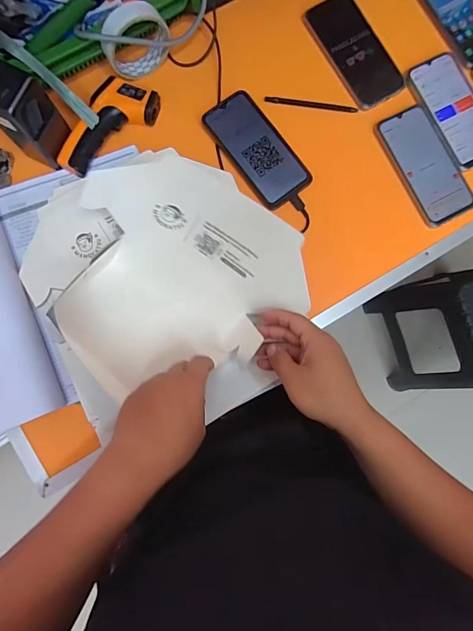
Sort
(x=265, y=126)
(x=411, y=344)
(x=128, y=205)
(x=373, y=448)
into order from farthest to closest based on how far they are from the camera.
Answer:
1. (x=411, y=344)
2. (x=265, y=126)
3. (x=128, y=205)
4. (x=373, y=448)

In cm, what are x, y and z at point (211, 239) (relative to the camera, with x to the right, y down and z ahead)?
(-2.9, -8.8, 43.9)

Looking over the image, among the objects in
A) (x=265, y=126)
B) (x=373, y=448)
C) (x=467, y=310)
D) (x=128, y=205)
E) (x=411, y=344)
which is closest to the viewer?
(x=373, y=448)

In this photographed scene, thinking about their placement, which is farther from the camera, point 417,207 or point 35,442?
point 417,207

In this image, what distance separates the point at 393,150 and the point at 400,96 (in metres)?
0.086

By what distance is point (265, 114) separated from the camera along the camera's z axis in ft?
1.738

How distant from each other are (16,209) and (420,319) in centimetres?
131.6

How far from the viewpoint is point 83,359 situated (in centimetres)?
44.0

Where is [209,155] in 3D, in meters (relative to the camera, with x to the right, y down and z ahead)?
(-0.038, -0.223, 0.524)

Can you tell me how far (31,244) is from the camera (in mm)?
486

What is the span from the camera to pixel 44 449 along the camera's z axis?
484 mm

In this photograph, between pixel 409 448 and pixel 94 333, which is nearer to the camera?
pixel 409 448

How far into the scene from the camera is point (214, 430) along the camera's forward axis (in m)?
0.482

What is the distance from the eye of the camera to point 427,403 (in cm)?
134.3

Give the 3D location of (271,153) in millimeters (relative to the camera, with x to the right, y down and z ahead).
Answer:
(48, -224, 521)

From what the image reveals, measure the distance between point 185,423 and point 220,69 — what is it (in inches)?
18.85

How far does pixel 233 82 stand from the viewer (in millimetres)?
529

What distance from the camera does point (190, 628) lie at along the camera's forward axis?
0.342 meters

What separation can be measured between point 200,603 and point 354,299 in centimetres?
38.1

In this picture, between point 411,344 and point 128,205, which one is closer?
point 128,205

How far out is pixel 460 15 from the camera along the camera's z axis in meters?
0.564

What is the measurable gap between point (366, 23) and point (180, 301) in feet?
1.622

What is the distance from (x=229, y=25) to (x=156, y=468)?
572mm
